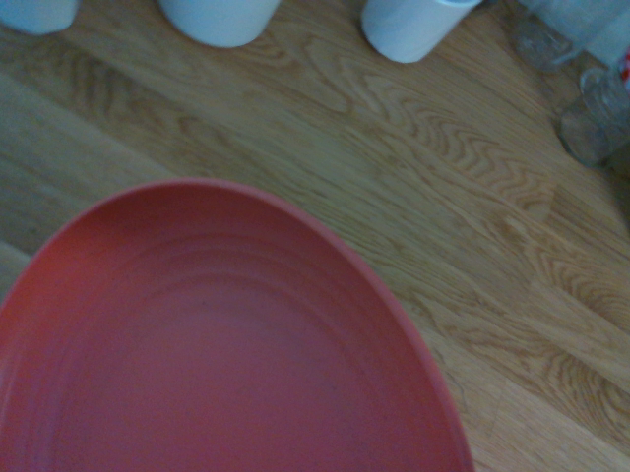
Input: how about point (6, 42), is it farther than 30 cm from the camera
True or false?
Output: True.
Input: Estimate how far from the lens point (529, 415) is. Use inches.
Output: About 17.5 in.
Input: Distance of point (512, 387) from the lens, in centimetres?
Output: About 44.8 cm.
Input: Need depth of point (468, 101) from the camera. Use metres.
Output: About 0.543 m.
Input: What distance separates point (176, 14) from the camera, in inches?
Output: About 17.3 in.
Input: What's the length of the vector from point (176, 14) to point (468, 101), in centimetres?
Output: About 26.4 cm.
